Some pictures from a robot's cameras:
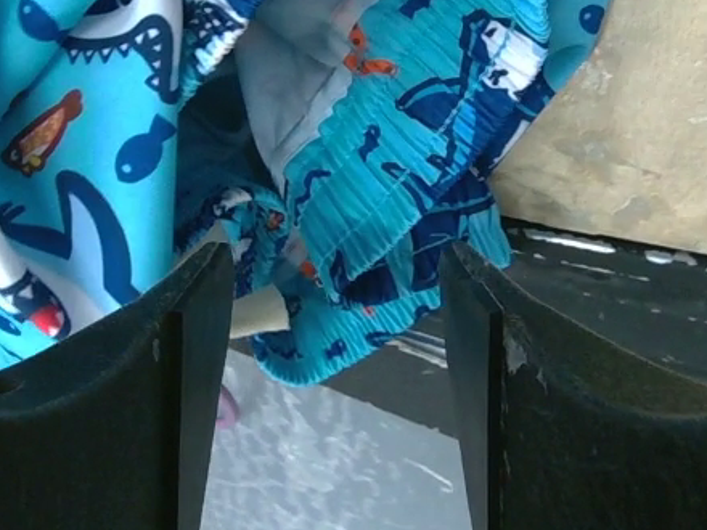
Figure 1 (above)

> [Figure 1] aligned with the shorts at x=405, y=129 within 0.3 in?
No.
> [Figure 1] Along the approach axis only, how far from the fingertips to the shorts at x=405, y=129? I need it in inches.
1.7 in.
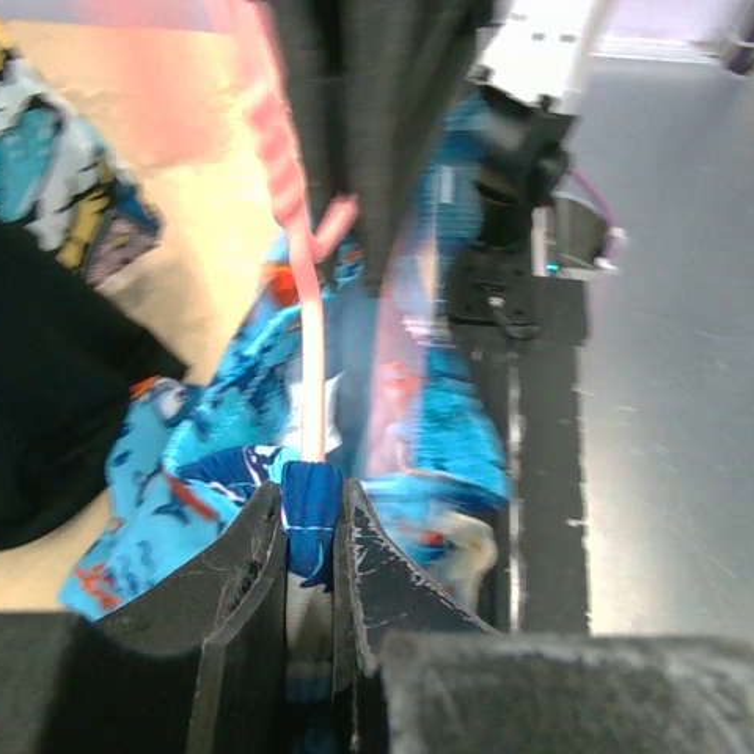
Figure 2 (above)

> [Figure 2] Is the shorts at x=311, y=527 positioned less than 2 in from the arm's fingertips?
Yes.
